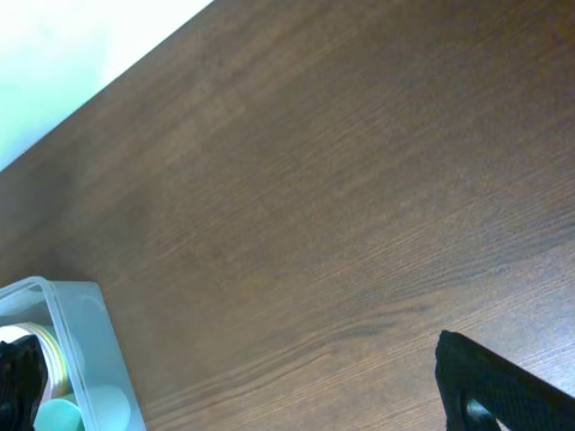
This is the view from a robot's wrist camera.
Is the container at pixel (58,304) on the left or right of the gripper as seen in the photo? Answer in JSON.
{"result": "left"}
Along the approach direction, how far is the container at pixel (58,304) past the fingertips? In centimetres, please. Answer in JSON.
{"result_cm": 24.6}
